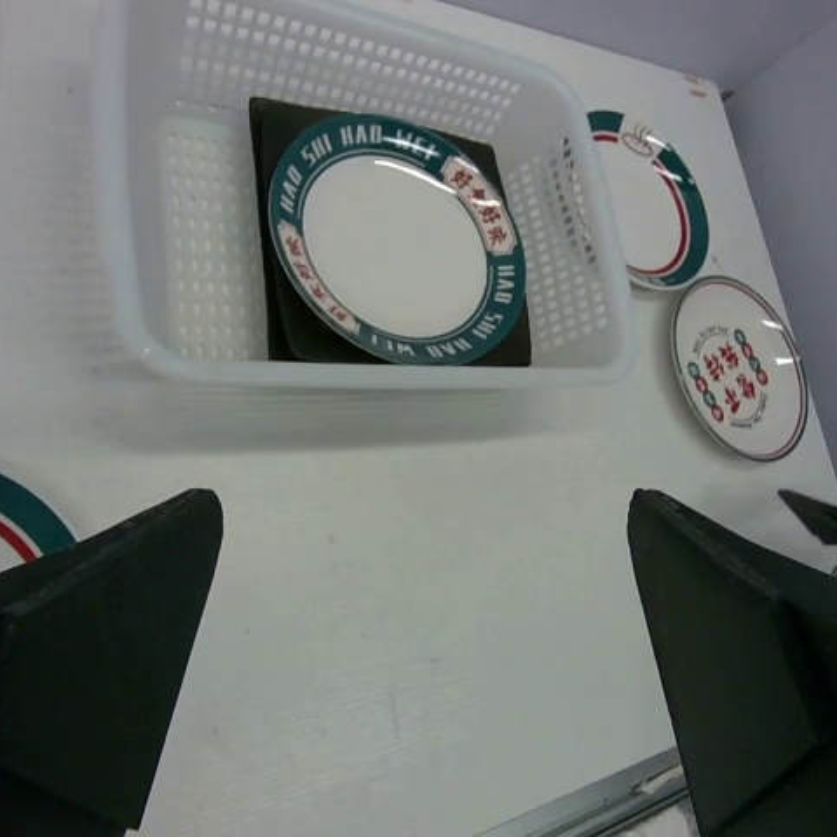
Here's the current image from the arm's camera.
By how much, and which way, is the round plate located at (394, 236) off to the side of the gripper? Answer in centimetres.
3.3 left
By how much, and which way, is the bin located at (150, 192) off to the side of the gripper? Answer in centimetres.
18.5 left
Determine if the end effector, advanced 10 centimeters along its pointing direction, would still be short of the bin located at (150, 192). Answer yes or no.
Yes.
how far do I still have to push forward to be even with the round plate located at (394, 236)
Answer in centimetres. Leave out the unit.
33.2
